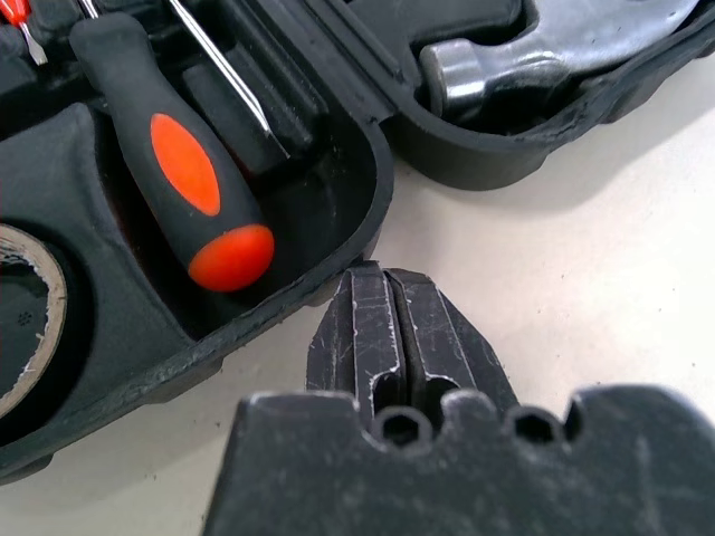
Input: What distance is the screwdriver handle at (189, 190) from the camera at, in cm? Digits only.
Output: 11.0
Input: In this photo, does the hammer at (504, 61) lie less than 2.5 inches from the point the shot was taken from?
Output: No.
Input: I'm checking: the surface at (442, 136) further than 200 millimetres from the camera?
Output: No.
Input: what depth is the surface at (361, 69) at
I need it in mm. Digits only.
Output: 127
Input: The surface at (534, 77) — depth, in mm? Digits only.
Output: 128
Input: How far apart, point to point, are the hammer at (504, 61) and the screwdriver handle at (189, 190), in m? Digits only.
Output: 0.094
